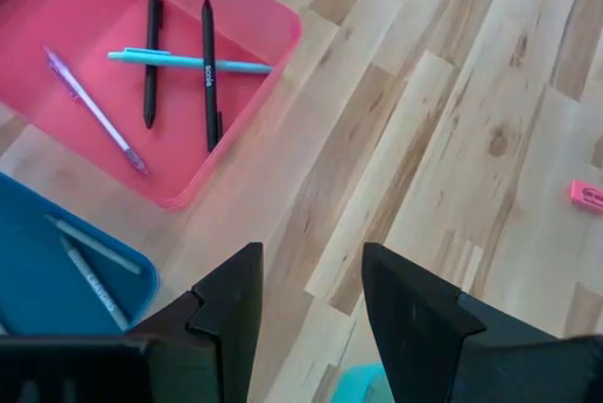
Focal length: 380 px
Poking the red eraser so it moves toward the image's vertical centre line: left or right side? Right
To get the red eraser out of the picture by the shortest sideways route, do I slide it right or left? Right
